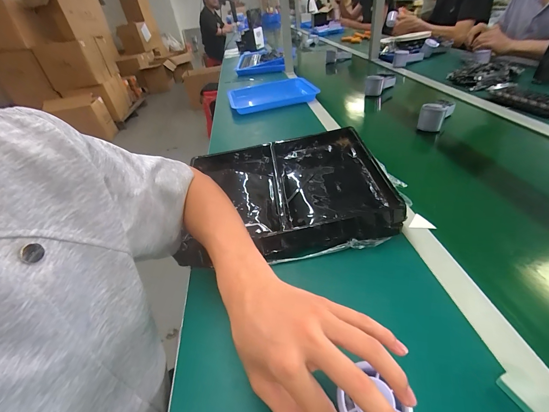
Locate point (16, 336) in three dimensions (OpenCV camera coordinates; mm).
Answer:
(-169, 86, 175)

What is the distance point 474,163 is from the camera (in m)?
1.191

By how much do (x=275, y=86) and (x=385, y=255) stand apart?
100.7cm

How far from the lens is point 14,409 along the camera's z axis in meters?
0.176

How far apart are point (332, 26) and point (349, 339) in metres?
2.746

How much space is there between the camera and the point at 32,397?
0.187 metres

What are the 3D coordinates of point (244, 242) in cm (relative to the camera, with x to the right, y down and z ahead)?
(-3.5, 4.2, 30.6)

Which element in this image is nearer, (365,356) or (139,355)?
(365,356)

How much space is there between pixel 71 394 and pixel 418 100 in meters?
1.171

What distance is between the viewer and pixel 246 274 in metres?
0.264

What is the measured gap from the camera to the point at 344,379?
7.29 inches

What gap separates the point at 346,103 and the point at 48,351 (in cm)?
197.0

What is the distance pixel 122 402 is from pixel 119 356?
50 millimetres

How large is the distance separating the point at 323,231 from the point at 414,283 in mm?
142

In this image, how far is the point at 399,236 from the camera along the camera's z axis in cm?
42.4

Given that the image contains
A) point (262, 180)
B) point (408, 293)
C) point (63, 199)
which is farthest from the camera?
point (262, 180)

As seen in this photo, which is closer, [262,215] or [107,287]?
[107,287]

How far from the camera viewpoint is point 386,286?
0.379 meters

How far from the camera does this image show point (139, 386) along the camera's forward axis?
11.06 inches

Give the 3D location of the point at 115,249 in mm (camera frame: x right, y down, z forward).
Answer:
(-151, 41, 254)

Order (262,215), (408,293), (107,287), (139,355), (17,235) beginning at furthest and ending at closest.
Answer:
(262,215) > (408,293) > (139,355) > (107,287) > (17,235)

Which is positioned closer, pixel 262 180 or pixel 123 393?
pixel 123 393

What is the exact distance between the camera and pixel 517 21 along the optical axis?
1151 mm
